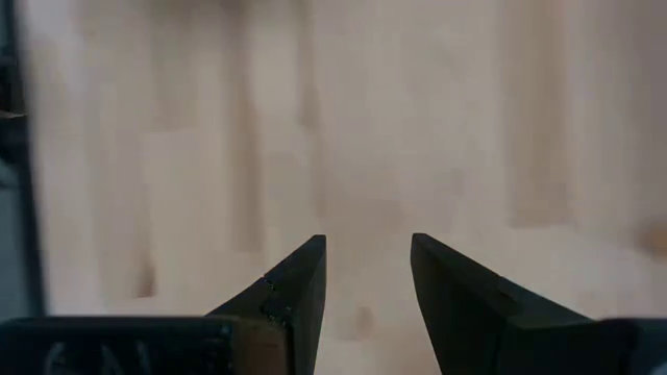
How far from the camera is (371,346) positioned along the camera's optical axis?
25.9 cm

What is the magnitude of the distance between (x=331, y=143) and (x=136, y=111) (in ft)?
0.531

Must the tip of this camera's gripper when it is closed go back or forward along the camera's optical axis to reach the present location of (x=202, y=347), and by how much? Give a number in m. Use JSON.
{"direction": "back", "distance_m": 0.074}

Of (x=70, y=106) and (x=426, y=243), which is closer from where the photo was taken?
(x=426, y=243)

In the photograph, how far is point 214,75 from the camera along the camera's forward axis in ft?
0.869

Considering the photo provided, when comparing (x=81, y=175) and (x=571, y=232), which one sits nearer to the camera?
(x=571, y=232)

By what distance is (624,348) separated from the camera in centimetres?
3.6

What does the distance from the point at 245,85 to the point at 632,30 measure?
0.288 meters

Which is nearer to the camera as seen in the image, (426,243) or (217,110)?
(426,243)

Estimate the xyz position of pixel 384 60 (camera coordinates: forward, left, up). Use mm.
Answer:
(255, -37, 98)

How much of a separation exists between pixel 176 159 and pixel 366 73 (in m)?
0.165

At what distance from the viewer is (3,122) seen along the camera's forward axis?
0.276 m

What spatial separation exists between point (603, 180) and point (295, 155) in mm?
230

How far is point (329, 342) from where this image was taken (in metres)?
0.262

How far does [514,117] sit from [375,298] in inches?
6.76

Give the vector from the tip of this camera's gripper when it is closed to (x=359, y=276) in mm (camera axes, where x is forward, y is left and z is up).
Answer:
(150, -8, -49)

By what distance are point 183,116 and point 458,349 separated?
0.261 m

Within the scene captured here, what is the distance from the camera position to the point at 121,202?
273mm

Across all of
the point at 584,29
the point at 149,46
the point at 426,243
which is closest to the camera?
the point at 426,243

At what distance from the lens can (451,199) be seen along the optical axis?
253 mm

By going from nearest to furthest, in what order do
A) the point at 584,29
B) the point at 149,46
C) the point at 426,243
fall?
the point at 426,243, the point at 584,29, the point at 149,46

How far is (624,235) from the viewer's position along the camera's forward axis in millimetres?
245

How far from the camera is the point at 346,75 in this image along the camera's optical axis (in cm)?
25.7

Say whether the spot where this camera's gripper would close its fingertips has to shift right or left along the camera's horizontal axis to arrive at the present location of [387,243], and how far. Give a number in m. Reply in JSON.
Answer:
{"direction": "right", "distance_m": 0.029}

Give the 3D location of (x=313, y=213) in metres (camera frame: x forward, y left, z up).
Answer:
(0.261, 0.017, -0.018)

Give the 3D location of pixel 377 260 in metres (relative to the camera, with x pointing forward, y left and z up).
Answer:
(0.258, -0.032, -0.055)

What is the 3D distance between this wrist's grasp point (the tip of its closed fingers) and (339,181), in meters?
0.152
